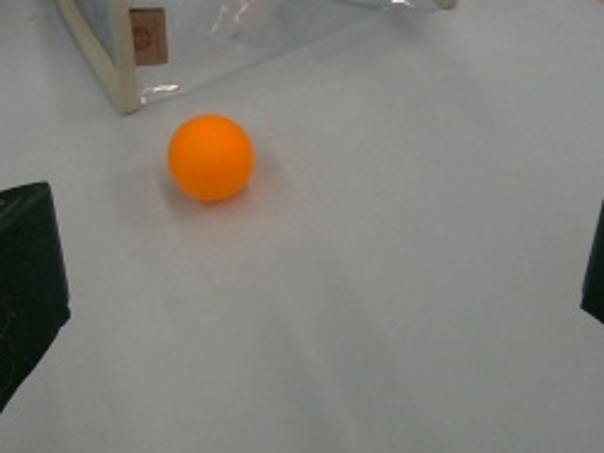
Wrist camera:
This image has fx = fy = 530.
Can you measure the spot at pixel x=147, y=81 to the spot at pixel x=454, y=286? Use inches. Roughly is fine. 8
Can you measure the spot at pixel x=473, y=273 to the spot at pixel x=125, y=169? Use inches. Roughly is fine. 7
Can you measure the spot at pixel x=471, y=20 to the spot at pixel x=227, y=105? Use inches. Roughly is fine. 7
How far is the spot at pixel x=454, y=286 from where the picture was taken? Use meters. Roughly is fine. 0.24
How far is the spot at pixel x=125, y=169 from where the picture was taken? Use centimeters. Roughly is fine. 27
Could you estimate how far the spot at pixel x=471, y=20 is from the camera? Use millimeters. 356
